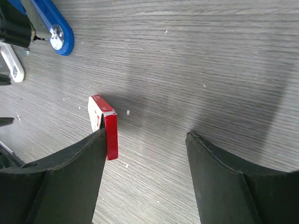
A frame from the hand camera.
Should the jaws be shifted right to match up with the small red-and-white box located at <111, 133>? No.
